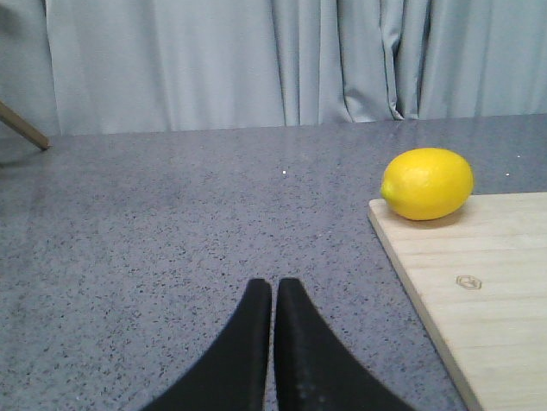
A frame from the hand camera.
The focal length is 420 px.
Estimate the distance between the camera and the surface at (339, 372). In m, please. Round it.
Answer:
Approximately 0.07 meters
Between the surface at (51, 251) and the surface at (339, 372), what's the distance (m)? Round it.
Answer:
Approximately 0.40 meters
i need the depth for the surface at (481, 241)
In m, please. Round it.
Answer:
Approximately 0.36 meters
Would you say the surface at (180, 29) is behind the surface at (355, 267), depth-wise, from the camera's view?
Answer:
Yes
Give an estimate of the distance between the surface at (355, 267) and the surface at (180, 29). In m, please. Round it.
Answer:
Approximately 0.50 meters
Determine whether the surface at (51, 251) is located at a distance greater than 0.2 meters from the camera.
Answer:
Yes
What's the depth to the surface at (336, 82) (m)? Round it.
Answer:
Approximately 0.70 meters
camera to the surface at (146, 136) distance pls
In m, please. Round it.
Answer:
Approximately 0.70 meters
